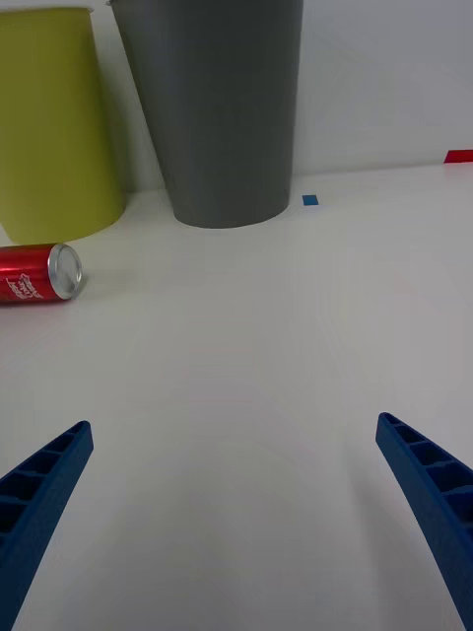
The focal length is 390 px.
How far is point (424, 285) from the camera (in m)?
0.33
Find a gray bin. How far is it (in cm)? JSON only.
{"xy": [219, 102], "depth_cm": 37.7}
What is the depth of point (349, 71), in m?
0.52
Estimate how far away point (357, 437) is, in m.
0.22
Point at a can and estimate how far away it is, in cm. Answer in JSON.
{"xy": [54, 270], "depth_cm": 33.5}
